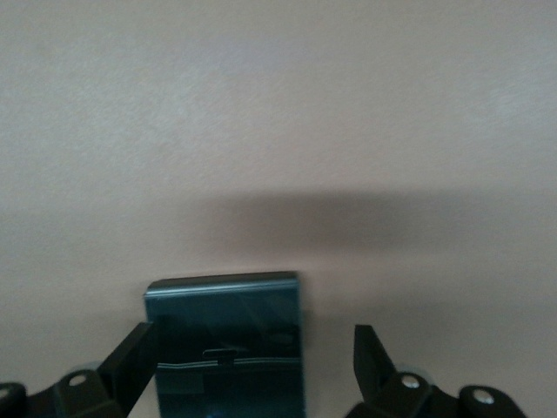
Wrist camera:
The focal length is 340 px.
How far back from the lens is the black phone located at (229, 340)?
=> 0.157 m
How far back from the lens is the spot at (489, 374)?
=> 0.182 m
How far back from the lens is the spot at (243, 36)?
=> 0.156 m
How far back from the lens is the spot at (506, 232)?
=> 0.172 m
